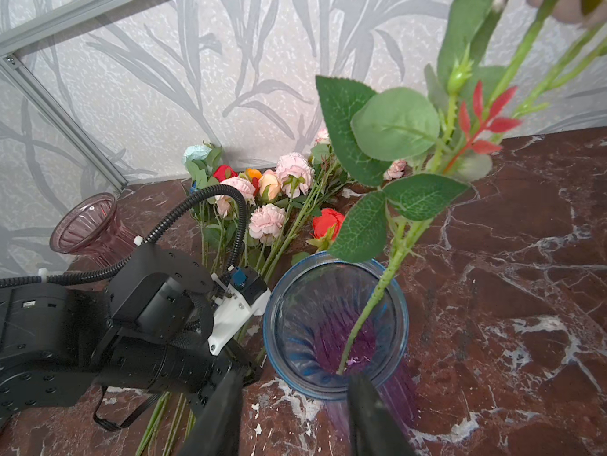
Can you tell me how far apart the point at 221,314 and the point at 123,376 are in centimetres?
9.9

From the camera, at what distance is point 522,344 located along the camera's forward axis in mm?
363

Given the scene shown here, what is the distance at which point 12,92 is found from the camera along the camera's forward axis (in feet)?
2.174

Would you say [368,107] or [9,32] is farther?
[9,32]

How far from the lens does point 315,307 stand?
25.1cm

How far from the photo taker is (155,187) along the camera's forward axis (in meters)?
0.809

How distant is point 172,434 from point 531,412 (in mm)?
431

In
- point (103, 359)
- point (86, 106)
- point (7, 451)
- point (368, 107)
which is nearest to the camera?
point (368, 107)

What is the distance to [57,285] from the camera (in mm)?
242

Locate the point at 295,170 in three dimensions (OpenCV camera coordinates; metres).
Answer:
(-0.017, -0.101, 0.547)

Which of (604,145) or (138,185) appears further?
(138,185)

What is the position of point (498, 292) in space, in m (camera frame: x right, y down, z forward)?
(0.255, 0.078, 0.404)

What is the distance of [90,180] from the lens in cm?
84.0

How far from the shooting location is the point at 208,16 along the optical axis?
51.8 centimetres

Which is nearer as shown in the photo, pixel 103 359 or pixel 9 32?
pixel 103 359

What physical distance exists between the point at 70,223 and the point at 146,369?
282mm

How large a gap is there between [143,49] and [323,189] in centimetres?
46.2

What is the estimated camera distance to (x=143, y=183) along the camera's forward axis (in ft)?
2.764

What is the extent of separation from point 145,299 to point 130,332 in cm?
2.7

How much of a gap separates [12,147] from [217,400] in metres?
0.916

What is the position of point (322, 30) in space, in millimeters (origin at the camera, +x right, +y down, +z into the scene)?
(32, -321, 504)

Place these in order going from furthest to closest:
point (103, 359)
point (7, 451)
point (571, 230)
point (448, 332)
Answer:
point (7, 451), point (571, 230), point (448, 332), point (103, 359)

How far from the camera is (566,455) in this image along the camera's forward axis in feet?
0.990
